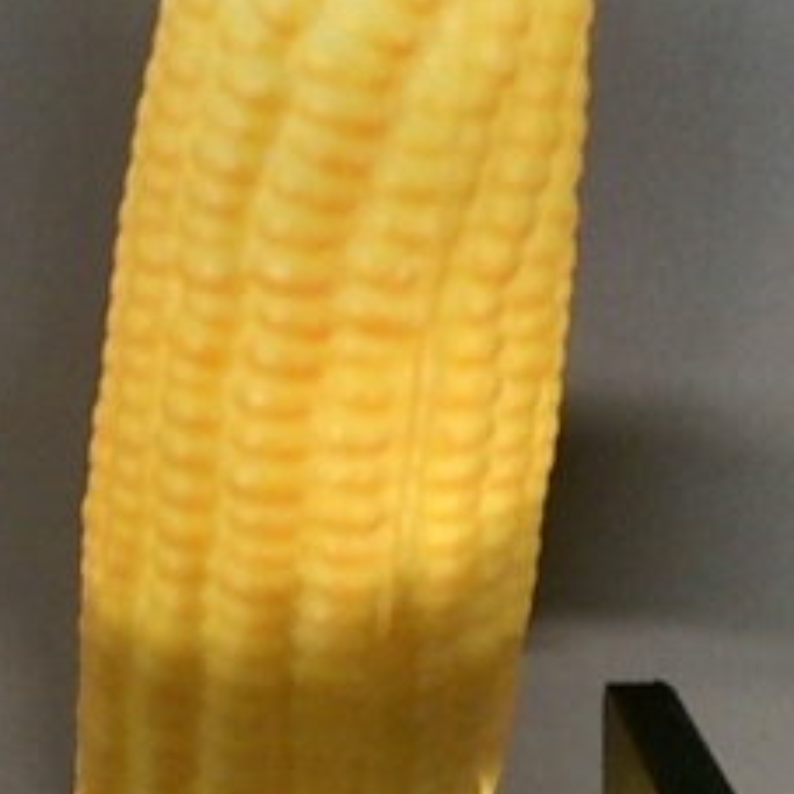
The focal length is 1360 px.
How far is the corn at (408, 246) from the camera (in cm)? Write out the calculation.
Actual span: about 4.2 cm
Edge pixels: (124, 215), (573, 264)
Apparent span = sqrt((573 - 124)^2 + (264 - 215)^2) = 452 px
Depth = focal length * actual span / apparent span = 1360 * 4.2 / 452 = 12.6 cm
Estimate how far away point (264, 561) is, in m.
0.126
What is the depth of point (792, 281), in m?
0.155
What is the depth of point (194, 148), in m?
0.120
